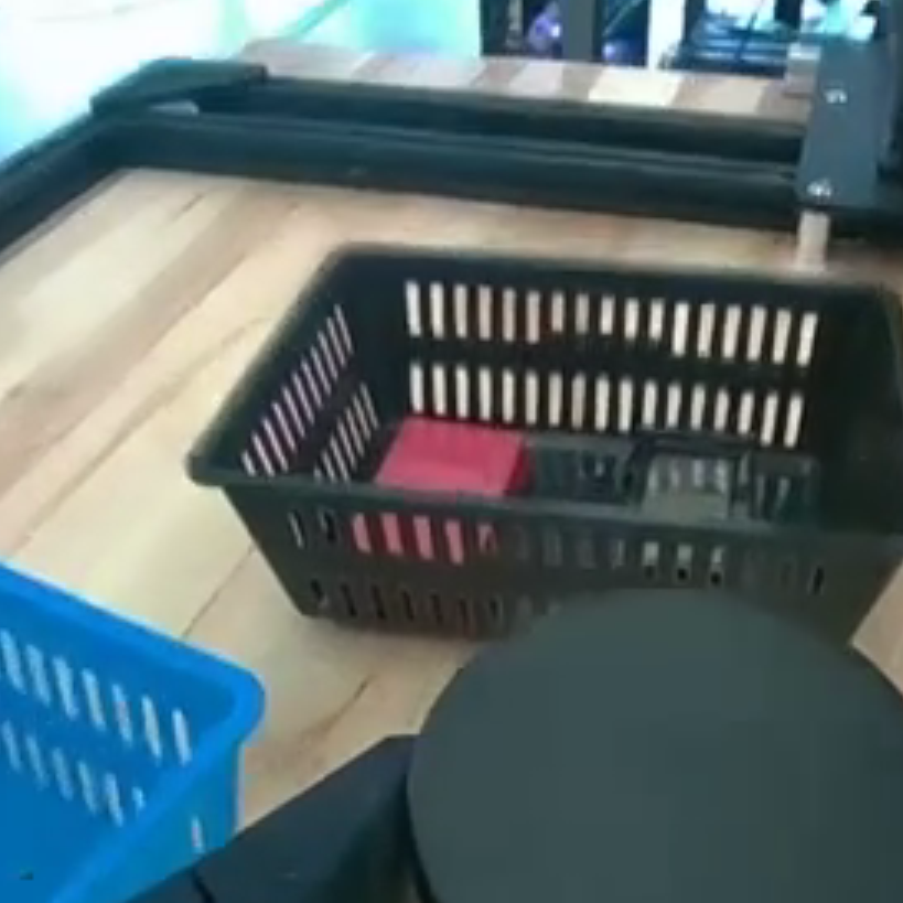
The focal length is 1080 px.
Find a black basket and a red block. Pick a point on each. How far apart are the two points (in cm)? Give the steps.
Black basket: pixel (563, 461), depth ≈ 30.3 cm
Red block: pixel (448, 461), depth ≈ 28.6 cm
Offset across the image ≈ 3.1 cm
Depth offset = 30.3 - 28.6 = 1.7 cm
Straight-line distance = √(offset across the image² + depth offset²) = √(3.1² + 1.7²) = 3.5 cm
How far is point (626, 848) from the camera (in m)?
0.09
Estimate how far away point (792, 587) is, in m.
0.22
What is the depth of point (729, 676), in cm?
9.8
